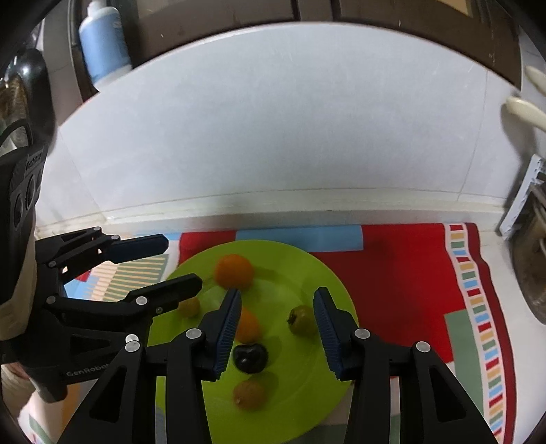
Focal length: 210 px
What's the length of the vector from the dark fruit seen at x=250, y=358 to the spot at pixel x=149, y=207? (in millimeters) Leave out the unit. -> 256
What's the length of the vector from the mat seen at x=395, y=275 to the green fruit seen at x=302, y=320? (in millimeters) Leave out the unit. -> 121
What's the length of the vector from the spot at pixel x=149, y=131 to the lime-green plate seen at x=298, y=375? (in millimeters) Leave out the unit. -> 294
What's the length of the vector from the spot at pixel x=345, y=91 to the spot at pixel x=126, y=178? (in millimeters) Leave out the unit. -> 296
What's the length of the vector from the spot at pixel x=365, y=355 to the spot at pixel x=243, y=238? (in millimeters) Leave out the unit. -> 215
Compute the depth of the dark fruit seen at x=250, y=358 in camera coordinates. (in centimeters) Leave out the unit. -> 14.4
